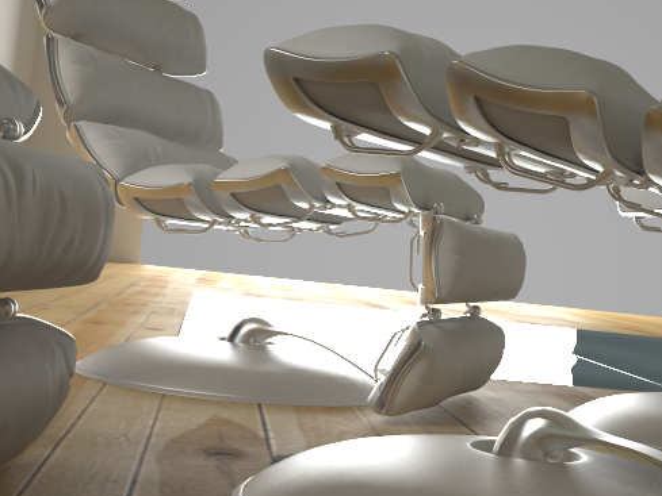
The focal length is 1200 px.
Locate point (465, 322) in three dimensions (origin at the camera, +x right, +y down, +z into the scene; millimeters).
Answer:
(224, 124, 1998)

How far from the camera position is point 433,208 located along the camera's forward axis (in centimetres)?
179

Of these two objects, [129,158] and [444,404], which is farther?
[444,404]

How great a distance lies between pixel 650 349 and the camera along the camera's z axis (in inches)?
161

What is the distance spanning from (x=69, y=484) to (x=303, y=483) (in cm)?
22

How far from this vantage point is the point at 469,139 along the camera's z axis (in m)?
1.04

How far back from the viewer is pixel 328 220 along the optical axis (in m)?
2.13

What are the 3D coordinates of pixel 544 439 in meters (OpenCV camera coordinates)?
(0.20, 0.18, 1.11)

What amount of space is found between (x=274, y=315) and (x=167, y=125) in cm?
176

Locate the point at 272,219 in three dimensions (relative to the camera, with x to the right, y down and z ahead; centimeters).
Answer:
(-9, -5, 194)

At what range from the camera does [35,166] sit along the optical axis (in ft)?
3.16

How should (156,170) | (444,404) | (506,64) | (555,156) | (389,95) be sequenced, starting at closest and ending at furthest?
1. (506,64)
2. (389,95)
3. (555,156)
4. (156,170)
5. (444,404)

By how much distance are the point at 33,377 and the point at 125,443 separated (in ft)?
1.02

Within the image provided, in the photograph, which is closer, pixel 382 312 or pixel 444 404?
pixel 444 404

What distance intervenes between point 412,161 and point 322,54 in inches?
32.9

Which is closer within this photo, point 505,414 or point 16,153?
point 16,153

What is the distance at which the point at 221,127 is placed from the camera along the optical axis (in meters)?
2.33

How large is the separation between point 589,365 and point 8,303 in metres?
2.25

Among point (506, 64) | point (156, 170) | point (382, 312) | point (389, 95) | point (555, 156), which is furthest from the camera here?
point (382, 312)

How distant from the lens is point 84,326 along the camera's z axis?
109 inches

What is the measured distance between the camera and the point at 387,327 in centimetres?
381

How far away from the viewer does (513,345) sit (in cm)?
359

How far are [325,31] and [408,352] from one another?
0.77m
